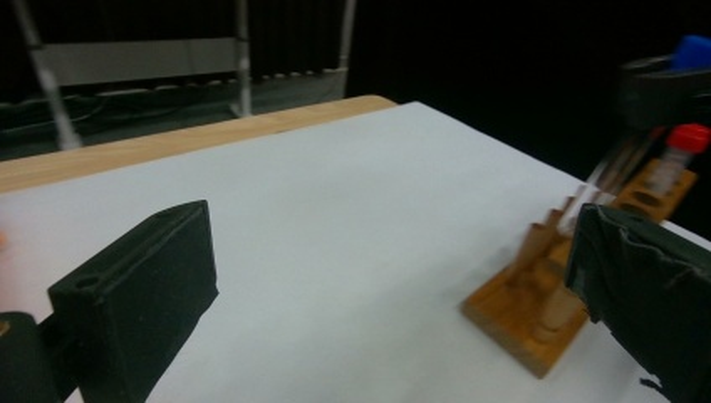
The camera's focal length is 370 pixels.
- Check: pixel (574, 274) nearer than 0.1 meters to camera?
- Yes.
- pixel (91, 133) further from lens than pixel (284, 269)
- Yes.
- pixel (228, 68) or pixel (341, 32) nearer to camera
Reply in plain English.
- Of pixel (228, 68) and pixel (341, 32), the shallower in depth is pixel (228, 68).
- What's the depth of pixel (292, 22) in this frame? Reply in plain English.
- From where the picture was taken, pixel (292, 22) is about 2.24 meters away.
